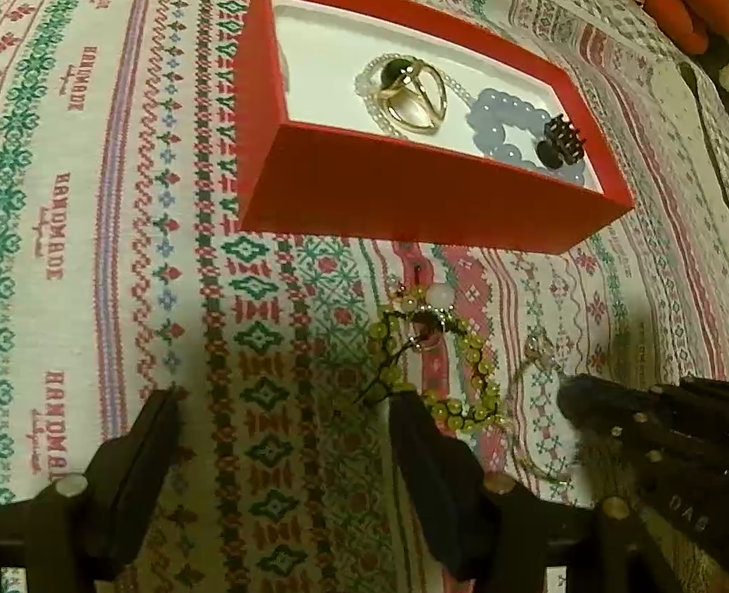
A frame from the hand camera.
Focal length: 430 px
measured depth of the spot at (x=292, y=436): 5.2in
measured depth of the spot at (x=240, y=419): 4.9in
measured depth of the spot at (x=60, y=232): 4.6in
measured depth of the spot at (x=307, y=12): 5.8in
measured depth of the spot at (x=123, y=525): 2.3in
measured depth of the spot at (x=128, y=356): 4.6in
